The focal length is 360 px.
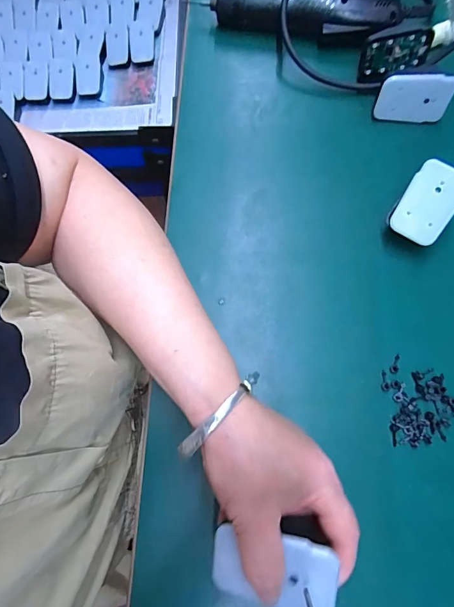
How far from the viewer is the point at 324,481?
19.8 centimetres

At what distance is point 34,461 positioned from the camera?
189 mm

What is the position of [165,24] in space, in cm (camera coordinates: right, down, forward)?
(-12.0, -53.9, 71.4)

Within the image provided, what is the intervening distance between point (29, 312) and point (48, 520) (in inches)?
4.83

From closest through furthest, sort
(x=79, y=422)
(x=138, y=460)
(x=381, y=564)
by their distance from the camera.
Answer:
(x=79, y=422) < (x=381, y=564) < (x=138, y=460)

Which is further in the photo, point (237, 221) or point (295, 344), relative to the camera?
point (237, 221)

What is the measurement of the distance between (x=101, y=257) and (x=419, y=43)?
39.0cm

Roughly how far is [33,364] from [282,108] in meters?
0.368

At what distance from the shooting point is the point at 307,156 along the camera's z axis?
38.5cm

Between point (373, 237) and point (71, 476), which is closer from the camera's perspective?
point (71, 476)

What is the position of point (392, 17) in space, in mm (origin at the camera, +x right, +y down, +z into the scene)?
(170, -293, 381)

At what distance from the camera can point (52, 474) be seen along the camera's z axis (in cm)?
20.5

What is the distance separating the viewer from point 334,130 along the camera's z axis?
39.0cm

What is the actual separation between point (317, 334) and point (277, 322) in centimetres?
3.7

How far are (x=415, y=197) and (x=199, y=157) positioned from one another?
210mm

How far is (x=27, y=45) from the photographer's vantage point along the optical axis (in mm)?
690

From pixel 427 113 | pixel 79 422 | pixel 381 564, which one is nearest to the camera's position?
pixel 79 422

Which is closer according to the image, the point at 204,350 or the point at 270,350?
the point at 204,350

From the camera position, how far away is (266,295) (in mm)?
335

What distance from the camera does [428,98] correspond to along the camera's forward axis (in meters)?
0.363

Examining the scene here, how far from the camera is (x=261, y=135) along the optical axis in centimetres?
39.4

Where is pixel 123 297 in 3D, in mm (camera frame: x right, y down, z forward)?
(-63, -4, 219)

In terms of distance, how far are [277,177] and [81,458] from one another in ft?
1.014
